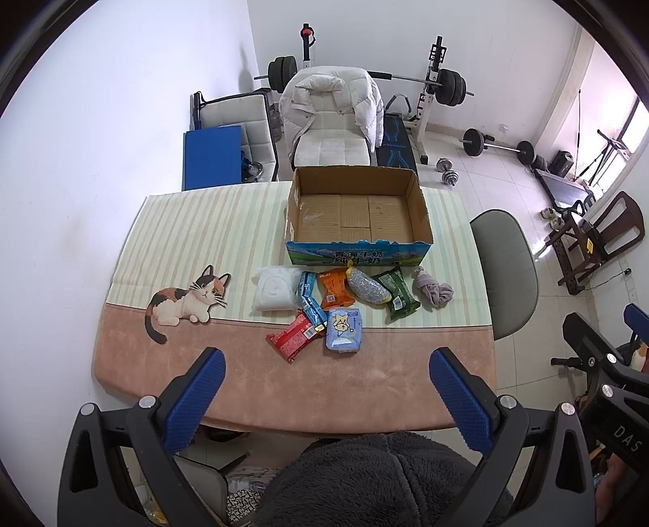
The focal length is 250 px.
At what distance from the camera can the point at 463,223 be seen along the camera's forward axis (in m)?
0.66

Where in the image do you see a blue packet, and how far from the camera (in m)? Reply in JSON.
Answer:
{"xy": [306, 293], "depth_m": 0.537}

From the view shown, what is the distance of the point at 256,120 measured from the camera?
101.0 cm

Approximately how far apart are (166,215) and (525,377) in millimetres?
1993

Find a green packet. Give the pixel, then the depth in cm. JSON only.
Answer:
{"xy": [398, 293], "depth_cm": 54.3}

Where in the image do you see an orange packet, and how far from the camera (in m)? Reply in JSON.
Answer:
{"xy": [335, 288], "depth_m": 0.551}

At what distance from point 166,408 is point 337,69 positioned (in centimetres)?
157.2

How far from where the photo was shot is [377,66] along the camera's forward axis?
1509 mm

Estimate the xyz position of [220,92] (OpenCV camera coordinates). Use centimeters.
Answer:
(-67.4, -117.3, 115.3)

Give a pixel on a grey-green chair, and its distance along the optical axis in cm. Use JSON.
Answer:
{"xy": [507, 267], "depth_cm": 57.5}

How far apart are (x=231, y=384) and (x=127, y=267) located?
51.0cm

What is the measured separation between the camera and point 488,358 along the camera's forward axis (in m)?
0.48

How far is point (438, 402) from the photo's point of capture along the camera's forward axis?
1.471ft

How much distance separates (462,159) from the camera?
1.93 m

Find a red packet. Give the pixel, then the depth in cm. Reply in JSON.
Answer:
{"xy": [294, 337], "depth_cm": 50.2}

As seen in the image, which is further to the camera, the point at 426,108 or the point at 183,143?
the point at 426,108

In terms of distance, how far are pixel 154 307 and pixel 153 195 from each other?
55.3 centimetres

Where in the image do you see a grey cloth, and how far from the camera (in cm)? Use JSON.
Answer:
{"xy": [434, 288], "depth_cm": 55.2}

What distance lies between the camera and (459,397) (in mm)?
78

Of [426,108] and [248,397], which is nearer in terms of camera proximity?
[248,397]

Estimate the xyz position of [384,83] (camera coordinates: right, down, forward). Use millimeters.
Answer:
(507, -1676, 1639)

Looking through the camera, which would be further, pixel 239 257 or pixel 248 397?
pixel 239 257

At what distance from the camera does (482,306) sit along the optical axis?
1.781ft
